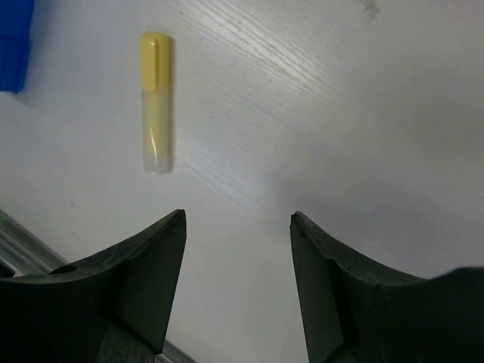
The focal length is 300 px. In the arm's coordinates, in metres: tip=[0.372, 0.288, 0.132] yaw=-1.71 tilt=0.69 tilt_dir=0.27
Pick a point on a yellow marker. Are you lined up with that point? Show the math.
Yellow marker: at (156, 101)
Going straight down, the gripper lands at: (281, 172)
Gap right in the image ≈ -0.104 m
Gap up in the image ≈ 0.057 m
Image right, in the arm's axes = (cos(yaw), sin(yaw)) = (cos(-1.71), sin(-1.71)) = (-0.139, -0.990)
Image up, in the arm's axes = (-sin(yaw), cos(yaw)) = (0.990, -0.139)
Move = gap right × image right + gap up × image up = -0.104 × (-0.139, -0.990) + 0.057 × (0.990, -0.139) = (0.071, 0.095) m
New position = tip + move = (0.372, 0.288) + (0.071, 0.095) = (0.443, 0.383) m
Length of the move = √(0.071² + 0.095²) = 0.119 m
Lined up (within 0.02 m)? 0.119 ≥ 0.02, so no
